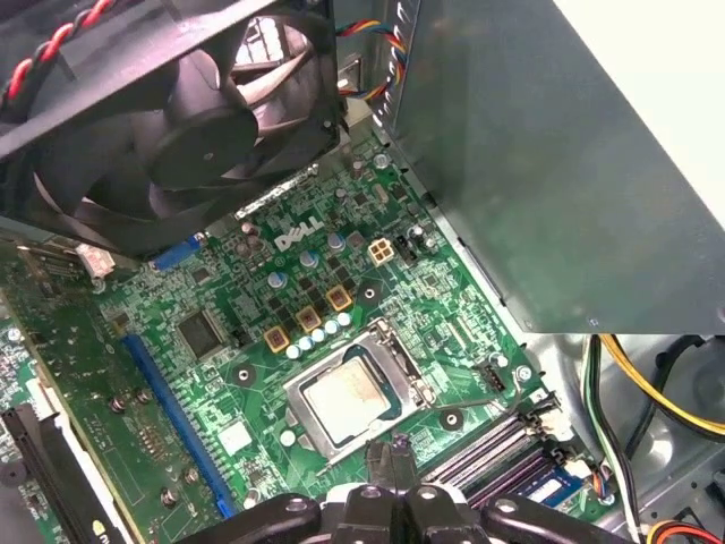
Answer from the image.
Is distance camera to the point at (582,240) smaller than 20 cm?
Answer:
Yes.
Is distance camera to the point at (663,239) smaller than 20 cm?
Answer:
Yes.
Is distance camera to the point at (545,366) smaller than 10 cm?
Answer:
No.
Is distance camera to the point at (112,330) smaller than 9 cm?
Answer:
No.
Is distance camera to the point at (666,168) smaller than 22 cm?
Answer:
Yes.
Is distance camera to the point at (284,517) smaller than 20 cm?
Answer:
Yes.
